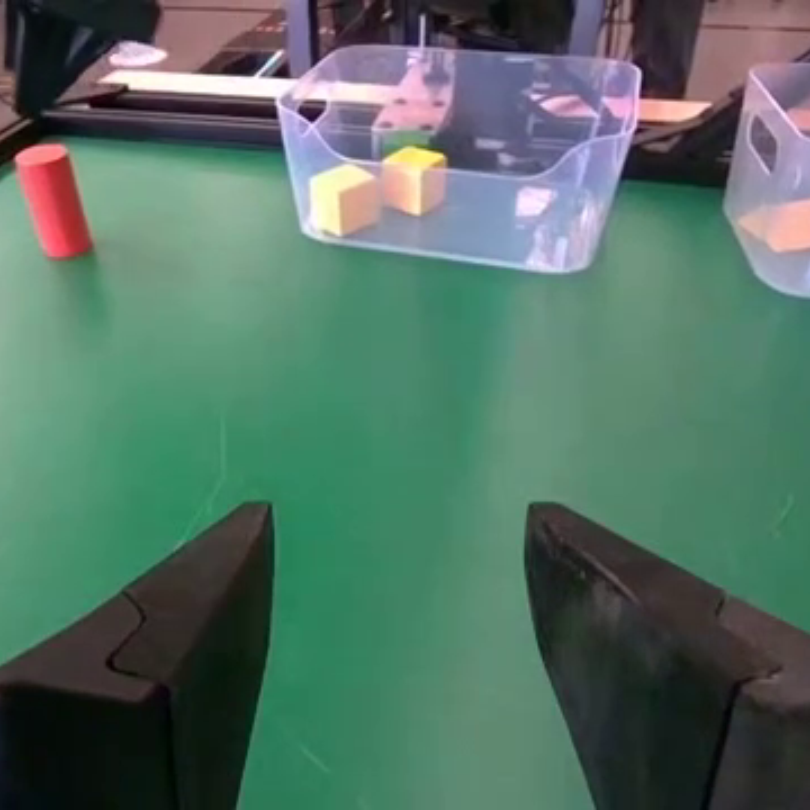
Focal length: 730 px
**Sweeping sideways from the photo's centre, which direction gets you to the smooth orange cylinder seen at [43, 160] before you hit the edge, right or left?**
Left

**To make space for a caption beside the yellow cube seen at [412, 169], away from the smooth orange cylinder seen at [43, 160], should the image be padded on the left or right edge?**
Right

